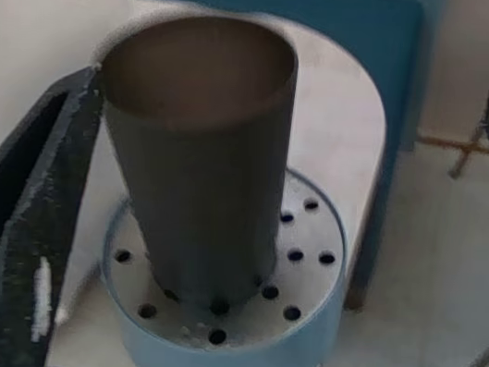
* **the dark cup - width:** 0.07 meters
* **the dark cup maximum length:** 0.14 meters
